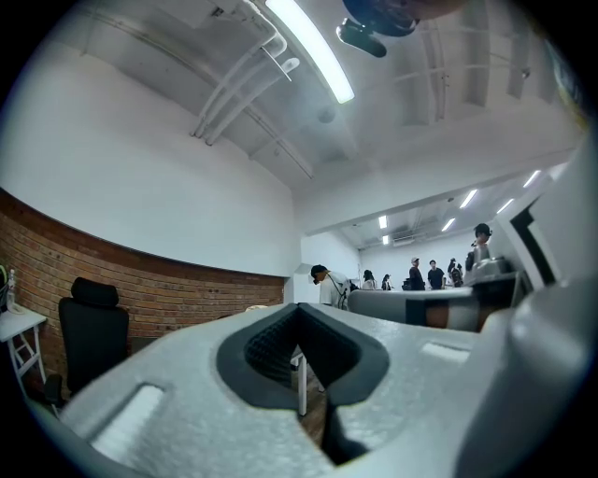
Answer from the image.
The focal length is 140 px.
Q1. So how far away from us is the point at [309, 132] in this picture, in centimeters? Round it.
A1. Around 180 cm.

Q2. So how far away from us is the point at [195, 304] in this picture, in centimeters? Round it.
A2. Around 109 cm.

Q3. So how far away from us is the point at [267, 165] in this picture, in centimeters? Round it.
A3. Around 219 cm.

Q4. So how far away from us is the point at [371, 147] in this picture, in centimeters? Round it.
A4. Around 205 cm.

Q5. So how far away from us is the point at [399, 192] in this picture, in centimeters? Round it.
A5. Around 170 cm.

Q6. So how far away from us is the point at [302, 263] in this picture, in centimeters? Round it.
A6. Around 216 cm.

